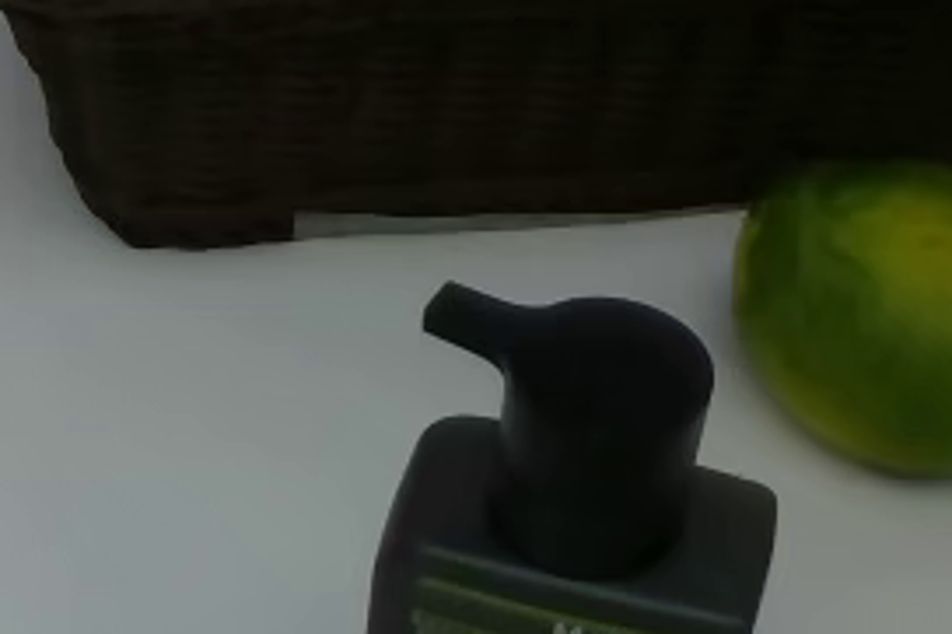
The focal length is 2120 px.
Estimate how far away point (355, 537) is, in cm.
47.9
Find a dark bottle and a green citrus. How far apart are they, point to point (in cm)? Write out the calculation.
Dark bottle: pixel (572, 579), depth: about 34.7 cm
Green citrus: pixel (915, 317), depth: about 46.0 cm
Offset in the image plane: about 10.8 cm
Depth offset = 46.0 - 34.7 = 11.3 cm
Straight-line distance = sqrt(offset in the image plane^2 + depth offset^2) = sqrt(10.8^2 + 11.3^2) = 15.6 cm
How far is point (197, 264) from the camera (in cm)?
53.6
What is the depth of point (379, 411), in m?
0.51
